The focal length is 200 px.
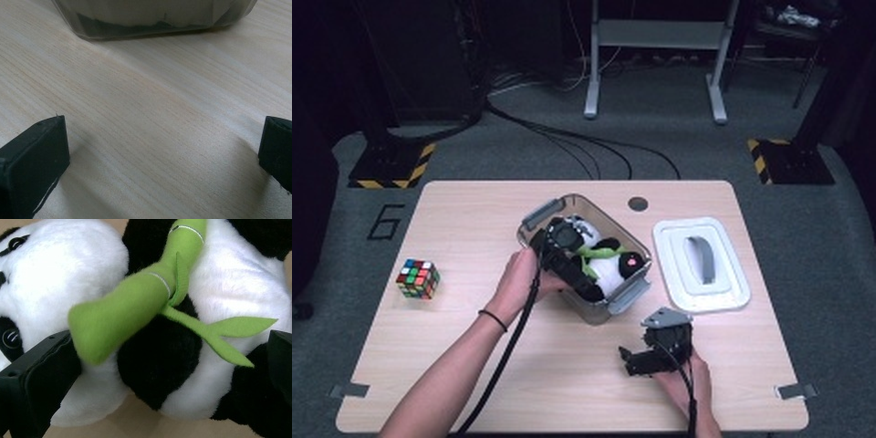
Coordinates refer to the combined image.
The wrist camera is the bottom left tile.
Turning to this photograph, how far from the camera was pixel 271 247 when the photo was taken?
10.7 cm

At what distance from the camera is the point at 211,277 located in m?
0.095

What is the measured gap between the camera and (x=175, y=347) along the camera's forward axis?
0.274 feet

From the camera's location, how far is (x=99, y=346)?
61 millimetres

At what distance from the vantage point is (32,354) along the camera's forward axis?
6.8cm

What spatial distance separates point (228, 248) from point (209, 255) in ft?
0.046

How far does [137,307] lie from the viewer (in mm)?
67

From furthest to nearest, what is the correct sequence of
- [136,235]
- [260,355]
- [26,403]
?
[136,235]
[260,355]
[26,403]

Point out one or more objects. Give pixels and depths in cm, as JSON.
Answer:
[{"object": "toy panda", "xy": [161, 356], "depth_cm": 8.6}]

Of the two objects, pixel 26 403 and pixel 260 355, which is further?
pixel 260 355

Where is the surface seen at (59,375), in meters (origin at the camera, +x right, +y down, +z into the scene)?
(-0.032, 0.017, 0.074)

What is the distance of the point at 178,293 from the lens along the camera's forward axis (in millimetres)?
81

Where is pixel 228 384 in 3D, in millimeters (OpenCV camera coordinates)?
(41, 28, 95)

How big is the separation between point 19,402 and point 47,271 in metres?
0.052

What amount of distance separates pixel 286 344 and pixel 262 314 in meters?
0.022

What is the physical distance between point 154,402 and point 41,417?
56mm

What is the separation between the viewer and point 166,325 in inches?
3.37
